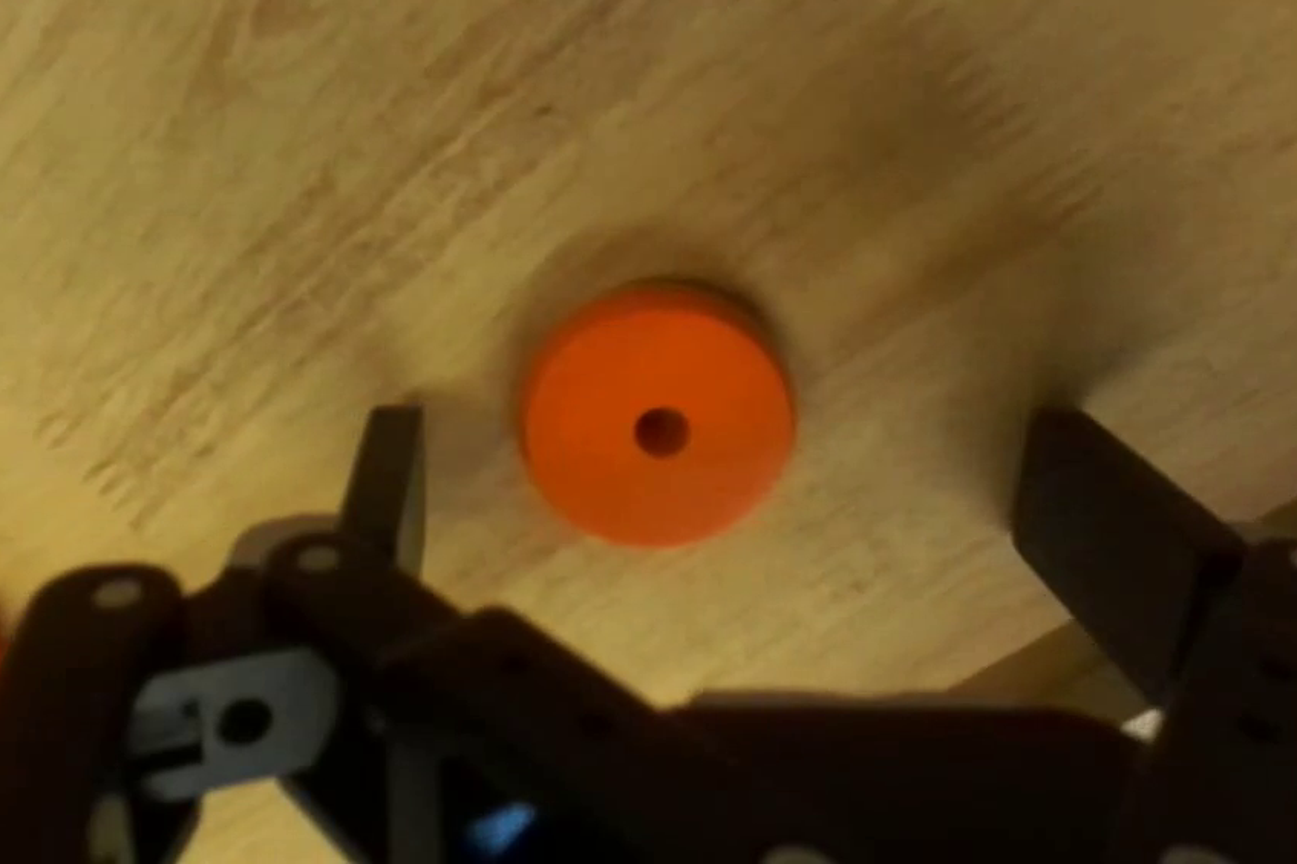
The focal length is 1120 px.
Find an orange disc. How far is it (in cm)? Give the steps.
Location: (653, 394)
Edge pixels: (521, 415), (793, 415)
Span in pixels = 793 - 521 = 272 px
True span ≈ 3.6 cm
Distance from the camera = focal length × true span / span in pixels = 1120 × 3.6 / 272 = 14.8 cm
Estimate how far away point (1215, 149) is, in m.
0.14
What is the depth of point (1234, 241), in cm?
14.5
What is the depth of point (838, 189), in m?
0.15
